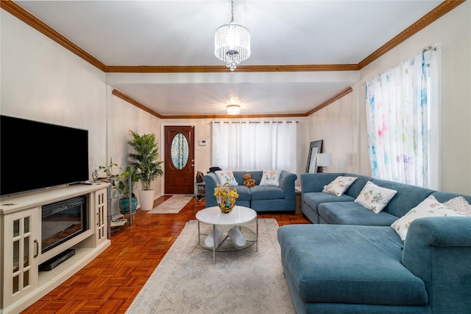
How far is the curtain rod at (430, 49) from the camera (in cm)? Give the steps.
Edges: (422, 49), (436, 47)
Physical size ≈ 15.6 cm
Size in pixels = sqrt((436 - 422)^2 + (49 - 47)^2) = 14 px
Focal length ≈ 210 px
Distance = focal length * physical size / size in pixels = 210 * 15.6 / 14 = 234.0 cm
